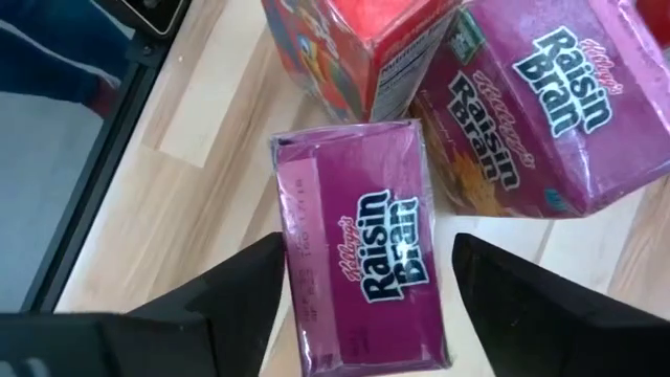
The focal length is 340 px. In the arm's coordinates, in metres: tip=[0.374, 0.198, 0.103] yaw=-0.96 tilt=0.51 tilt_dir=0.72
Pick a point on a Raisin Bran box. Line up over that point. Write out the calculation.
Raisin Bran box: at (352, 168)
Going straight down, the gripper lands at: (368, 247)
Offset right in the picture ≈ -0.005 m
Offset up in the picture ≈ 0.022 m
Picture right, in the arm's axes = (cos(yaw), sin(yaw)) = (cos(-0.96), sin(-0.96)) = (0.574, -0.819)
Picture up, in the arm's axes = (-sin(yaw), cos(yaw)) = (0.819, 0.574)
Move = offset right * picture right + offset up * picture up = -0.005 * (0.574, -0.819) + 0.022 * (0.819, 0.574) = (0.015, 0.017) m
Target = tip + move = (0.374, 0.198) + (0.015, 0.017) = (0.389, 0.215) m
Length of the move = sqrt(0.015^2 + 0.017^2) = 0.023 m
Lined up already (within 0.02 m)? 0.023 >= 0.02, so no
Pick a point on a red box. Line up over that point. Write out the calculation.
Red box: at (357, 45)
Going straight down, the gripper lands at: (368, 247)
Offset right in the picture ≈ -0.003 m
Offset up in the picture ≈ 0.057 m
Picture right, in the arm's axes = (cos(yaw), sin(yaw)) = (cos(-0.96), sin(-0.96)) = (0.574, -0.819)
Picture up, in the arm's axes = (-sin(yaw), cos(yaw)) = (0.819, 0.574)
Move = offset right * picture right + offset up * picture up = -0.003 * (0.574, -0.819) + 0.057 * (0.819, 0.574) = (0.045, 0.035) m
Target = tip + move = (0.374, 0.198) + (0.045, 0.035) = (0.419, 0.233) m
Length of the move = sqrt(0.045^2 + 0.035^2) = 0.057 m
Lined up already (within 0.02 m)? 0.057 >= 0.02, so no
